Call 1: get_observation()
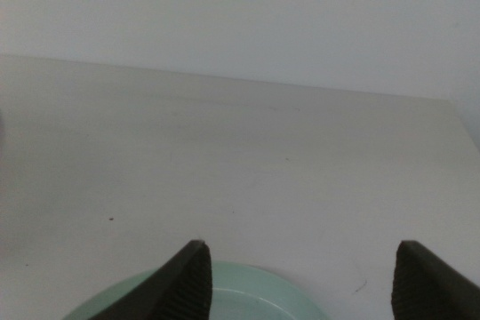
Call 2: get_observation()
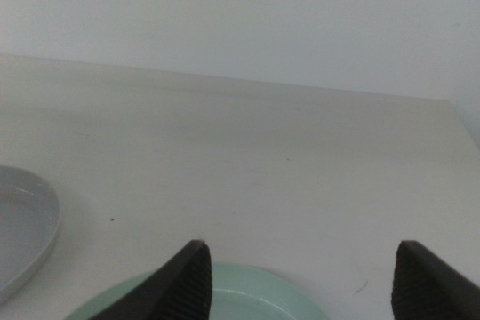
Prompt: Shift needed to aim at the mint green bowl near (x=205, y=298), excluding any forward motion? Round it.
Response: Left by 3 cm / down by 0 cm.

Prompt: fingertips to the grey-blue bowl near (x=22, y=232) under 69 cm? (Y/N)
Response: Y.

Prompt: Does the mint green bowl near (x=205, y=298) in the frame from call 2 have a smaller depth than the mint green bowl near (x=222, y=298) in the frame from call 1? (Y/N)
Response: Y.

